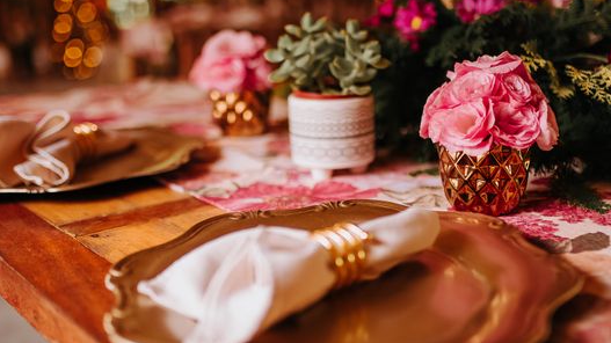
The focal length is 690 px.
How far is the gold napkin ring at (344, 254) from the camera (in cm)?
51.4
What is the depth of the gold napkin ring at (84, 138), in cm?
99.3
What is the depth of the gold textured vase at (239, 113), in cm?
124.8
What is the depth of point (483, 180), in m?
0.759
